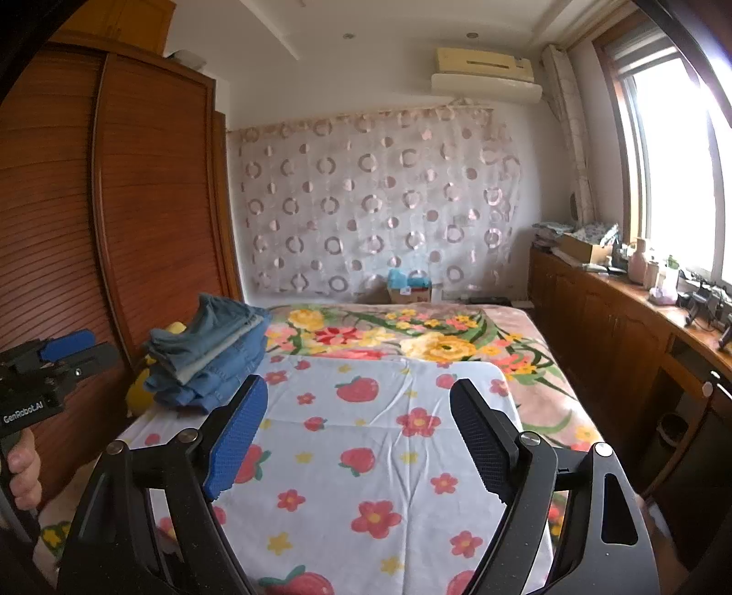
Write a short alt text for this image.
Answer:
A robot gripper's view of a bedroom with folded blue clothes on a patterned bed.
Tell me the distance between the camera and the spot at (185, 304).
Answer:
1.1 meters
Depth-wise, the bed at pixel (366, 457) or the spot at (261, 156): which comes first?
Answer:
the bed at pixel (366, 457)
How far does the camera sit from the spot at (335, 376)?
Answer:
0.5 meters
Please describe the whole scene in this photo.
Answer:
A bedroom is seen from behind a black gripper, with a bed covered by a white fruit-and-flower sheet and a colorful floral cover behind it. A stack of folded blue clothing sits on the left near a brown wooden wardrobe, and part of a hand and another black device show at the left edge. On the right, a long wooden cabinet holding various items runs beneath a bright window.
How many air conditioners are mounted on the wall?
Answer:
There is one air conditioner on the wall.
